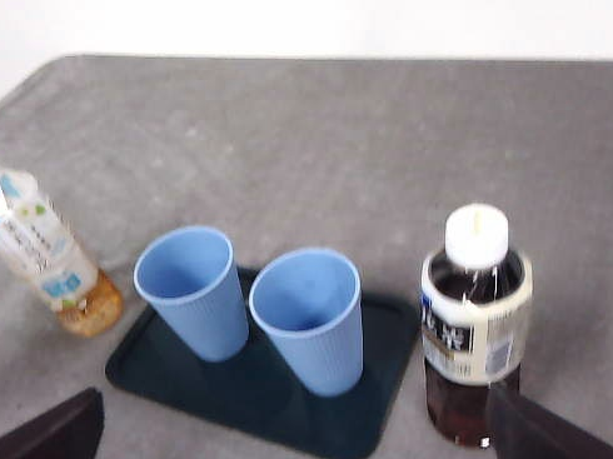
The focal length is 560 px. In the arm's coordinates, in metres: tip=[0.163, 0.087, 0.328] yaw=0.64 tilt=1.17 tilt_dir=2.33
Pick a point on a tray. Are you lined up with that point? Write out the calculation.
Tray: at (260, 389)
Going straight down, the gripper lands: below the image
Offset right in the image ~ -0.108 m
Offset up in the image ~ 0.201 m
Image right, in the arm's axes = (cos(yaw), sin(yaw)) = (cos(0.64), sin(0.64)) = (0.802, 0.597)
Image up, in the arm's axes = (-sin(yaw), cos(yaw)) = (-0.597, 0.802)
Move = offset right * image right + offset up * image up = -0.108 * (0.802, 0.597) + 0.201 * (-0.597, 0.802) = (-0.207, 0.097) m
Goal = tip + move = (0.163, 0.087) + (-0.207, 0.097) = (-0.044, 0.184) m
Distance to move = sqrt((-0.207)**2 + 0.097**2) = 0.229 m
Lined up (within 0.02 m)? 0.229 >= 0.02, so no
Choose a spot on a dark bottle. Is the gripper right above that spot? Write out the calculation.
Dark bottle: at (472, 320)
Going straight down, the gripper lands: below the image
Offset right in the image ~ 0.058 m
Offset up in the image ~ 0.128 m
Image right, in the arm's axes = (cos(yaw), sin(yaw)) = (cos(0.64), sin(0.64)) = (0.802, 0.597)
Image up, in the arm's axes = (-sin(yaw), cos(yaw)) = (-0.597, 0.802)
Move = offset right * image right + offset up * image up = 0.058 * (0.802, 0.597) + 0.128 * (-0.597, 0.802) = (-0.030, 0.137) m
Goal = tip + move = (0.163, 0.087) + (-0.030, 0.137) = (0.133, 0.224) m
Distance to move = sqrt((-0.030)**2 + 0.137**2) = 0.140 m
Lined up (within 0.02 m)? 0.140 >= 0.02, so no
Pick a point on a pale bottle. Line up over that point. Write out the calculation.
Pale bottle: at (36, 245)
Going straight down, the gripper lands: below the image
Offset right in the image ~ -0.266 m
Offset up in the image ~ 0.280 m
Image right, in the arm's axes = (cos(yaw), sin(yaw)) = (cos(0.64), sin(0.64)) = (0.802, 0.597)
Image up, in the arm's axes = (-sin(yaw), cos(yaw)) = (-0.597, 0.802)
Move = offset right * image right + offset up * image up = -0.266 * (0.802, 0.597) + 0.280 * (-0.597, 0.802) = (-0.380, 0.066) m
Goal = tip + move = (0.163, 0.087) + (-0.380, 0.066) = (-0.217, 0.153) m
Distance to move = sqrt((-0.380)**2 + 0.066**2) = 0.386 m
Already lined up (within 0.02 m)? 0.386 >= 0.02, so no
